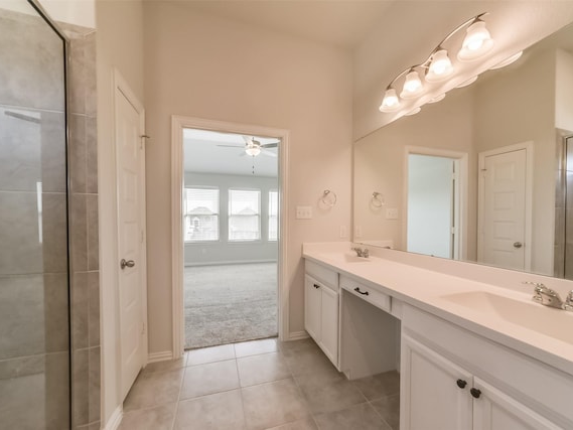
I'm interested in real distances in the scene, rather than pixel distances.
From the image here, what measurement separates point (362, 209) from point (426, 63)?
1.27 metres

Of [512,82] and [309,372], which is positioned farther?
[309,372]

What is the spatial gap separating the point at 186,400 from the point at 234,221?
5.25 m

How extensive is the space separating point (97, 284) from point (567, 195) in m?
2.25

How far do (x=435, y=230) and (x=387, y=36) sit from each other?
169 cm

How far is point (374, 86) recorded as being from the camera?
218 cm

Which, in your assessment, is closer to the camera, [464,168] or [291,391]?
[464,168]

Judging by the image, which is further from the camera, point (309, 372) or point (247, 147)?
point (247, 147)

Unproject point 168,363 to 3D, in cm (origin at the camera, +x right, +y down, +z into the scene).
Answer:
(-97, 123, 205)

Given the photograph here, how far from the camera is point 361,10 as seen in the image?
2007mm

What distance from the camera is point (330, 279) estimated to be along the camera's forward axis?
187 centimetres

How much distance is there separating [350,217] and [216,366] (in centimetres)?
182

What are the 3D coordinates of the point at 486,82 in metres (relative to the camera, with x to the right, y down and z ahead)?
(1.11, -0.73, 1.26)

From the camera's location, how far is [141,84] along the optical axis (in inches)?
77.3

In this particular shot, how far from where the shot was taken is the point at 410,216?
6.14 feet

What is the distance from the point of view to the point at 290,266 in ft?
7.67

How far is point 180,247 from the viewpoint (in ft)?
6.88

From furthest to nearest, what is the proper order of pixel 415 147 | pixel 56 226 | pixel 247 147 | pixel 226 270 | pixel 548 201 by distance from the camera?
pixel 226 270 → pixel 247 147 → pixel 415 147 → pixel 56 226 → pixel 548 201

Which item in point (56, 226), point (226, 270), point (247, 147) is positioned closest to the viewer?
point (56, 226)

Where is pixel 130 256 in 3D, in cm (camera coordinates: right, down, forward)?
(-107, 29, 173)

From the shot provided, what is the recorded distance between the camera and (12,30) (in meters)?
1.18

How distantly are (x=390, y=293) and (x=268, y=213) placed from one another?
5904 mm

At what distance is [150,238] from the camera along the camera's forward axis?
80.5 inches
